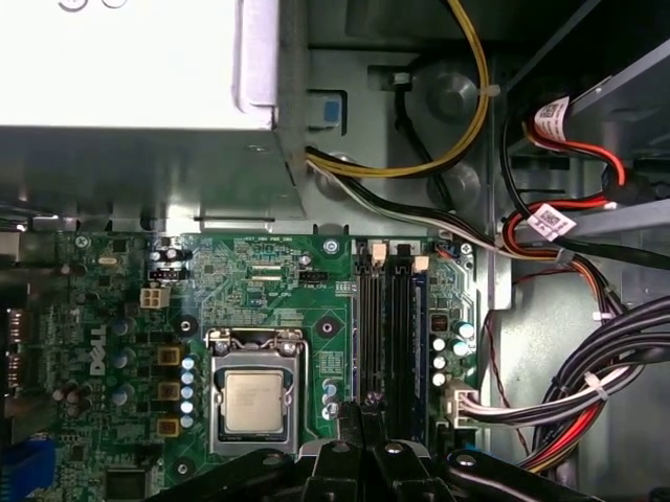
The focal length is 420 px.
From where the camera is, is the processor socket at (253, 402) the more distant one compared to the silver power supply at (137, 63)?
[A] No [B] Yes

B

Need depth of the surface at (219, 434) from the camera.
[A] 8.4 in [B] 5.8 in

A

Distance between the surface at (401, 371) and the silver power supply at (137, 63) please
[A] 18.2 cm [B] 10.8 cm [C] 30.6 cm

A

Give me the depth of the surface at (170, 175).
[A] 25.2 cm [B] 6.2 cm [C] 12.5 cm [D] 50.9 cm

C

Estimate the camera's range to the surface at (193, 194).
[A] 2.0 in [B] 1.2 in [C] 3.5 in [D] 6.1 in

D

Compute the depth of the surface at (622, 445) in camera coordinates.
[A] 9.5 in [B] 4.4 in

A

